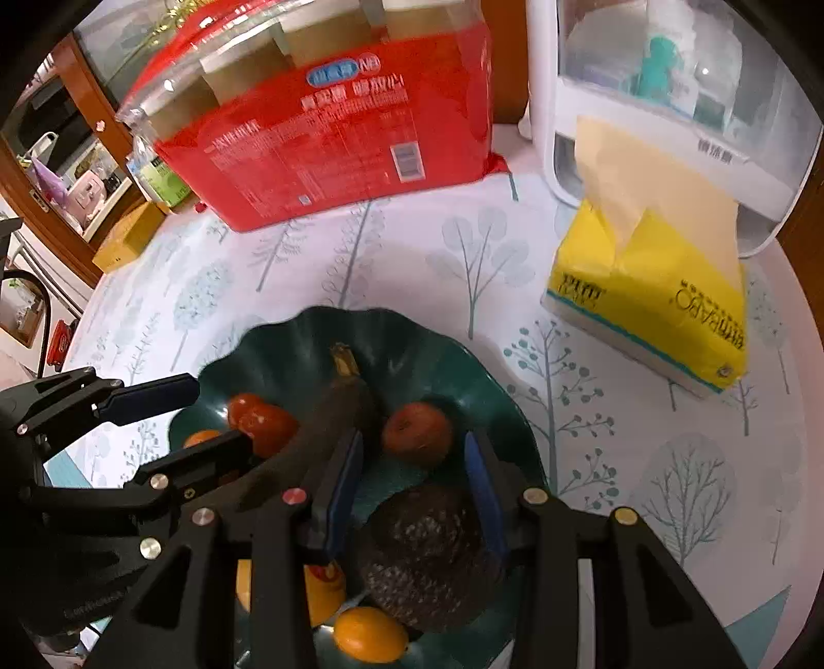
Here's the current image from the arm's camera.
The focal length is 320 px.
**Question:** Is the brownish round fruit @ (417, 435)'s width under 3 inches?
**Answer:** yes

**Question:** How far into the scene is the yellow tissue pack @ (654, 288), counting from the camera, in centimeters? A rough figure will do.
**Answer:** 12 centimeters

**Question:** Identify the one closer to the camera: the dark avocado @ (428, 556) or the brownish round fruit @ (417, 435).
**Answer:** the dark avocado

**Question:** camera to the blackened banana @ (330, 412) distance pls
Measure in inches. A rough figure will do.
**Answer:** 6 inches

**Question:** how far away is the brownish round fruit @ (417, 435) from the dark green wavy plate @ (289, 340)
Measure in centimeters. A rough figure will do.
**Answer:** 10 centimeters

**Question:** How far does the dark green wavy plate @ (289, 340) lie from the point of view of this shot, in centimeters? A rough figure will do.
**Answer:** 19 centimeters

